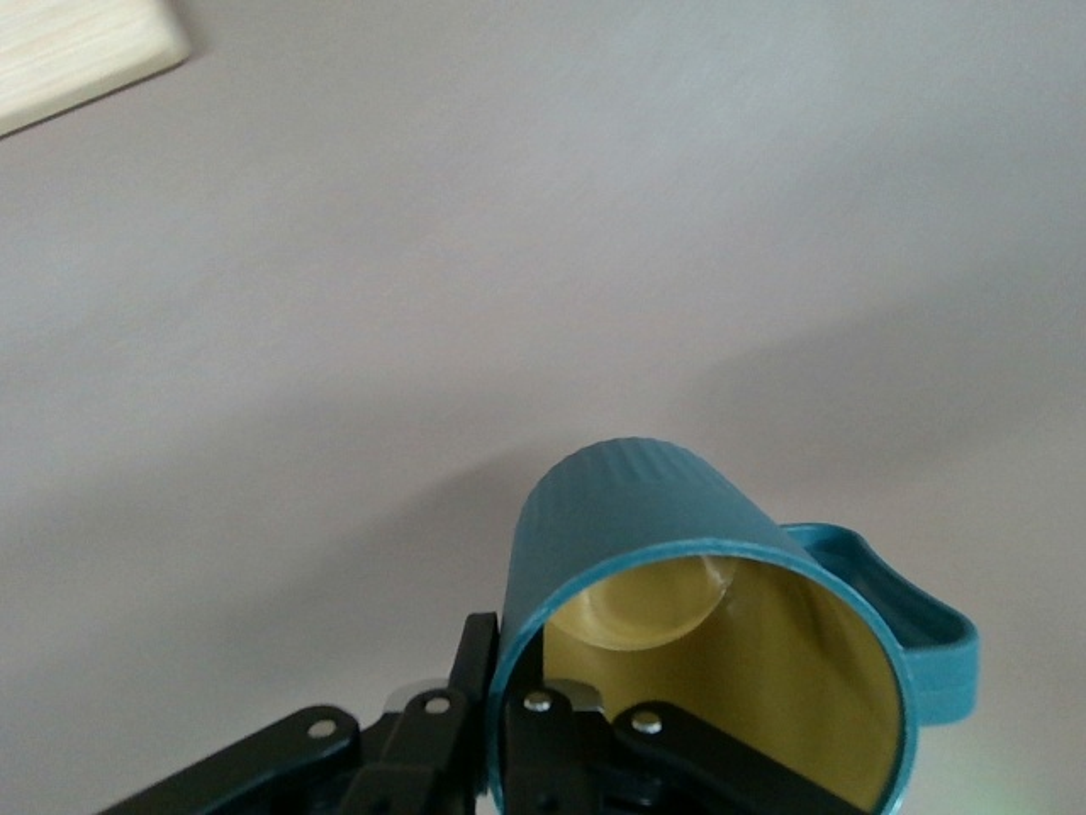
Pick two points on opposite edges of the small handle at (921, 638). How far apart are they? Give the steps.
Physical size ≈ 6.2 cm
Edges: (846, 529), (971, 710)
Size in the image = sqrt((971 - 846)^2 + (710 - 529)^2) = 220 px
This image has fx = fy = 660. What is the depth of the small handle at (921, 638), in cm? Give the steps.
Distance = focal length * physical size / size in the image = 660 * 6.2 / 220 = 18.6 cm
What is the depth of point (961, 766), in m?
0.380
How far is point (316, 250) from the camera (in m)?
0.300
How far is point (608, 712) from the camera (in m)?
0.191
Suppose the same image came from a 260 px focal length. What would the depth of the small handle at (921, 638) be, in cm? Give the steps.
Distance = focal length * physical size / size in the image = 260 * 6.2 / 220 = 7.3 cm
